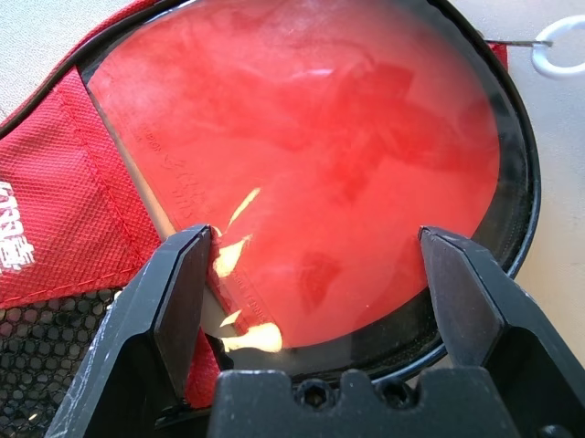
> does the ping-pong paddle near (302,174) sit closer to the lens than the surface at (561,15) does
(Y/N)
Y
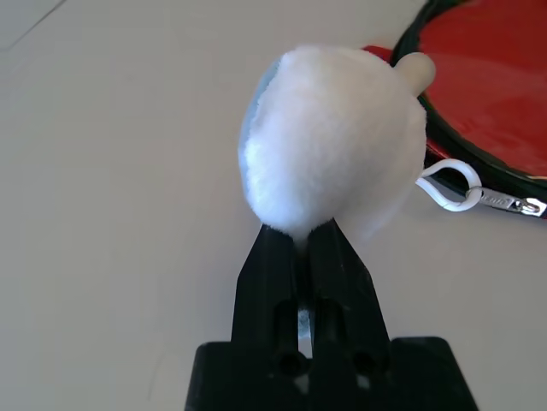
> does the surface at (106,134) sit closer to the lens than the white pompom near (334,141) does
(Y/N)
N
